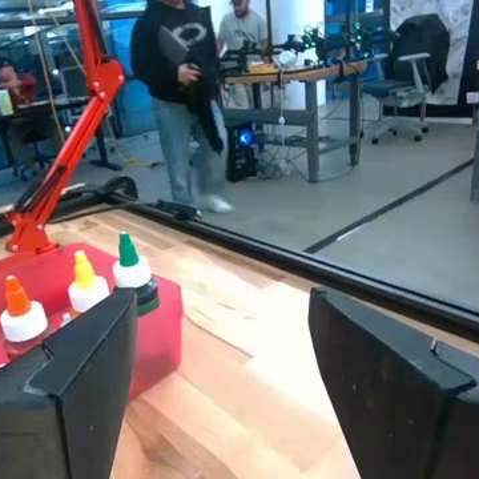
**Question:** Looking at the image, does the bottle @ 132,270 sit to the right of the end effector?
1: Yes 2: No
**Answer:** 2

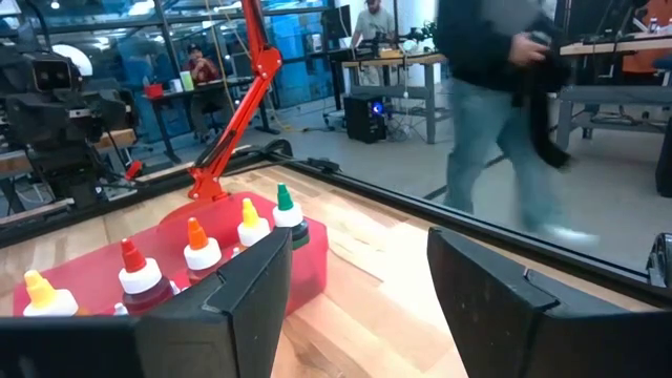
**Question:** Looking at the image, does the bottle @ 148,287 sit to the right of the end effector?
1: No 2: Yes
**Answer:** 1

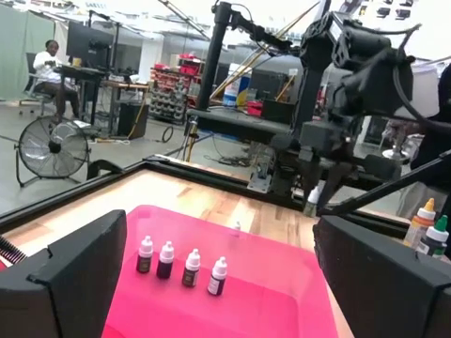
**Question:** Looking at the image, does the white cap @ 147,249 sit to the right of the end effector?
1: Yes 2: No
**Answer:** 2

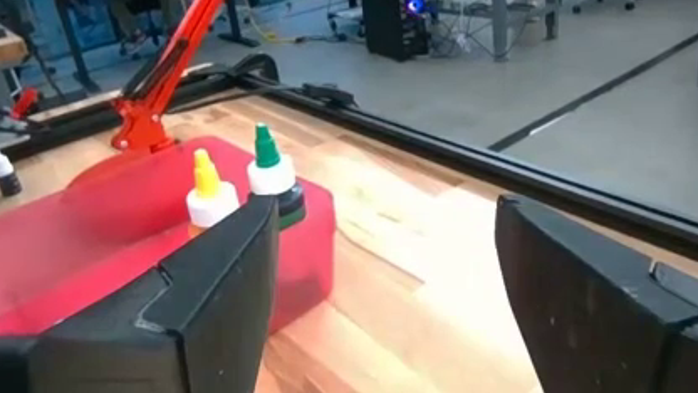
**Question:** Looking at the image, does the bottle @ 272,175 sit to the right of the end effector?
1: Yes 2: No
**Answer:** 2

